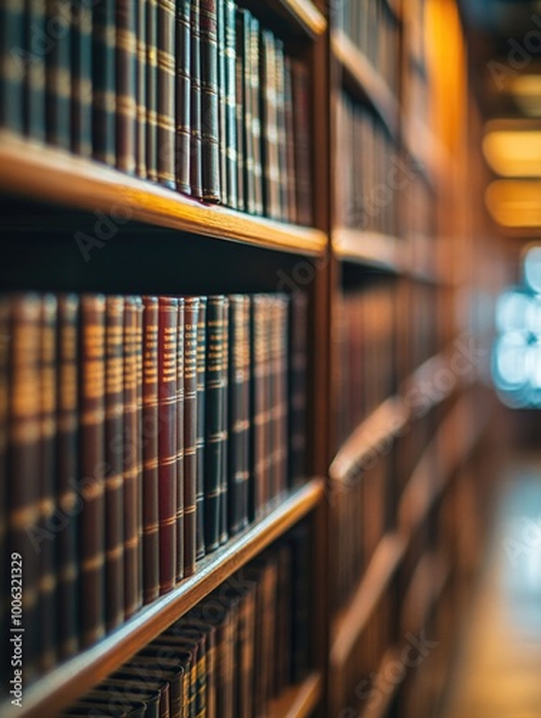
**i need the depth for the book spine @ <46, 481>**
About 1.1 m

**How far away does the leather-bound book @ <68, 476> sit from the point where this was shot?**
About 1.2 m

**whether the surface at <214, 511> is farther from the viewer than the surface at <111, 94>**
Yep

**Need depth of the surface at <188, 366> from the camera.**
About 1.3 m

**Tell me the distance from the viewpoint to the surface at <144, 557>.**
About 1.3 m

